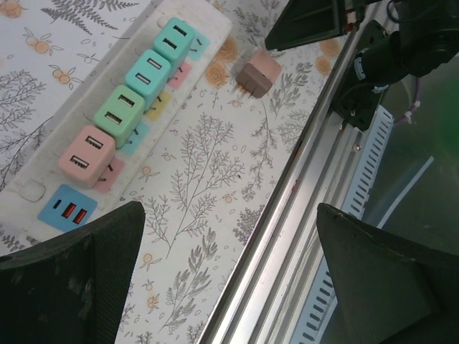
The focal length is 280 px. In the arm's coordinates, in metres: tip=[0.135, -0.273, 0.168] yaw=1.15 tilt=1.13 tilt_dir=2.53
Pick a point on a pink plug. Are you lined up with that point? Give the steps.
Pink plug: pixel (88, 155)
Where the gripper would land, going straight down: (173, 221)
Offset right in the image ≈ -0.079 m
Offset up in the image ≈ 0.042 m
Image right, in the arm's axes = (cos(yaw), sin(yaw)) = (cos(1.15), sin(1.15)) = (0.408, 0.913)
Image up, in the arm's axes = (-sin(yaw), cos(yaw)) = (-0.913, 0.408)
Move = offset right × image right + offset up × image up = -0.079 × (0.408, 0.913) + 0.042 × (-0.913, 0.408) = (-0.071, -0.055) m
Target = tip + move = (0.135, -0.273) + (-0.071, -0.055) = (0.064, -0.328) m
Length of the move = √((-0.071)² + (-0.055)²) = 0.090 m
Lined up (within 0.02 m)? 0.090 ≥ 0.02, so no
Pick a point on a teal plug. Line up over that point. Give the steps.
Teal plug: pixel (120, 114)
Where the gripper would land, going straight down: (173, 221)
Offset right in the image ≈ -0.060 m
Offset up in the image ≈ 0.078 m
Image right, in the arm's axes = (cos(yaw), sin(yaw)) = (cos(1.15), sin(1.15)) = (0.408, 0.913)
Image up, in the arm's axes = (-sin(yaw), cos(yaw)) = (-0.913, 0.408)
Move = offset right × image right + offset up × image up = -0.060 × (0.408, 0.913) + 0.078 × (-0.913, 0.408) = (-0.096, -0.023) m
Target = tip + move = (0.135, -0.273) + (-0.096, -0.023) = (0.039, -0.296) m
Length of the move = √((-0.096)² + (-0.023)²) = 0.099 m
Lined up already (within 0.02 m)? 0.099 ≥ 0.02, so no
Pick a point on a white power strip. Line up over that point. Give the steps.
White power strip: pixel (29, 193)
Where the gripper would land, going straight down: (173, 221)
Offset right in the image ≈ -0.124 m
Offset up in the image ≈ 0.018 m
Image right, in the arm's axes = (cos(yaw), sin(yaw)) = (cos(1.15), sin(1.15)) = (0.408, 0.913)
Image up, in the arm's axes = (-sin(yaw), cos(yaw)) = (-0.913, 0.408)
Move = offset right × image right + offset up × image up = -0.124 × (0.408, 0.913) + 0.018 × (-0.913, 0.408) = (-0.067, -0.106) m
Target = tip + move = (0.135, -0.273) + (-0.067, -0.106) = (0.068, -0.379) m
Length of the move = √((-0.067)² + (-0.106)²) = 0.125 m
Lined up already (within 0.02 m)? 0.125 ≥ 0.02, so no
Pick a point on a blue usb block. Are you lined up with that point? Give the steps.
Blue usb block: pixel (147, 77)
Where the gripper would land, going straight down: (173, 221)
Offset right in the image ≈ -0.042 m
Offset up in the image ≈ 0.114 m
Image right, in the arm's axes = (cos(yaw), sin(yaw)) = (cos(1.15), sin(1.15)) = (0.408, 0.913)
Image up, in the arm's axes = (-sin(yaw), cos(yaw)) = (-0.913, 0.408)
Move = offset right × image right + offset up × image up = -0.042 × (0.408, 0.913) + 0.114 × (-0.913, 0.408) = (-0.121, 0.008) m
Target = tip + move = (0.135, -0.273) + (-0.121, 0.008) = (0.014, -0.265) m
Length of the move = √((-0.121)² + 0.008²) = 0.121 m
Lined up (within 0.02 m)? 0.121 ≥ 0.02, so no
